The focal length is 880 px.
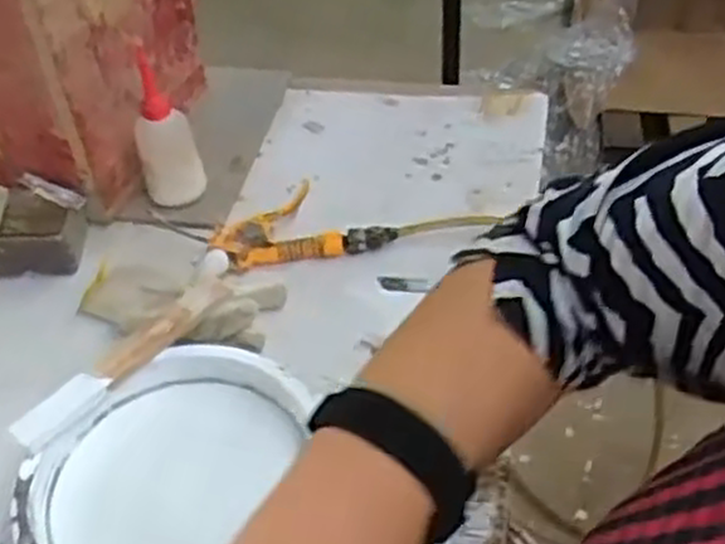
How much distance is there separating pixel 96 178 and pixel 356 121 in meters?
0.318

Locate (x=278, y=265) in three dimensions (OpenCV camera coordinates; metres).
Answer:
(-0.083, -0.007, 0.879)

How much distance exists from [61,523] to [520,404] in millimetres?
424

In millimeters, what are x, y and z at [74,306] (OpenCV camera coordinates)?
(-283, 34, 873)

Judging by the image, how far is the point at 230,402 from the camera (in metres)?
0.698

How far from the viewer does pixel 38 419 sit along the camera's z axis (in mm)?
654

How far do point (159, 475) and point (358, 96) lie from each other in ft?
1.908

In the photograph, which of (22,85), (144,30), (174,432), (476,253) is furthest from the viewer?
(144,30)

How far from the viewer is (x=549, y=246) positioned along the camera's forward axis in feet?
1.205

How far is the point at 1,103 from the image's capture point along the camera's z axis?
866mm

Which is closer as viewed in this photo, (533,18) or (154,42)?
(154,42)

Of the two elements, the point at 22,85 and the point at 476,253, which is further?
the point at 22,85

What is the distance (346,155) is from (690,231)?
0.725 meters

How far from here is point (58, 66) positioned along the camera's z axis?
0.815 meters

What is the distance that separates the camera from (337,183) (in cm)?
96.4

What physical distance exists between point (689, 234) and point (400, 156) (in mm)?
705

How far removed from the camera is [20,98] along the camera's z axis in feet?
2.797

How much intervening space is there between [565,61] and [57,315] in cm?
148.9

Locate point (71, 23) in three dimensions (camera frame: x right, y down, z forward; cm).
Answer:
(-26.6, -22.7, 81.9)

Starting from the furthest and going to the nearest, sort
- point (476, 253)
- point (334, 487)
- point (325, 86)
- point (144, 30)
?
point (325, 86)
point (144, 30)
point (476, 253)
point (334, 487)

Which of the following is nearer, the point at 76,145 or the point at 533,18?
the point at 76,145

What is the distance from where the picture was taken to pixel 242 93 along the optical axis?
1.098m

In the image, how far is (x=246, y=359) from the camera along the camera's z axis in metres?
0.694
